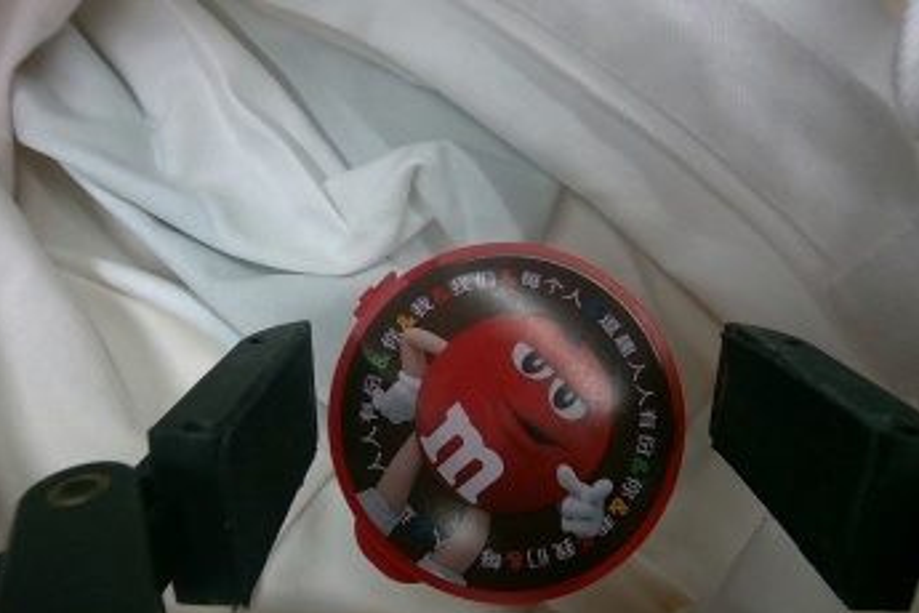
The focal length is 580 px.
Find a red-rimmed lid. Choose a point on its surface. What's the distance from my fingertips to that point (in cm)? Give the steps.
Where the fingertips would meet: at (508, 353), depth ~ 11.2 cm
Red-rimmed lid: at (507, 398), depth ~ 10.0 cm
Ahead = object depth - fingertip depth = 10.0 - 11.2 = -1.2 cm
Right of the fingertips ~ -0.1 cm
Down from the fingertips ~ 0.7 cm
Distance = sqrt(ahead**2 + right**2 + down**2) = sqrt((-1.2)**2 + (-0.1)**2 + 0.7**2) = 1.4 cm
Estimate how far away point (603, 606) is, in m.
0.159
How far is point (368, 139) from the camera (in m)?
0.185
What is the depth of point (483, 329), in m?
0.103
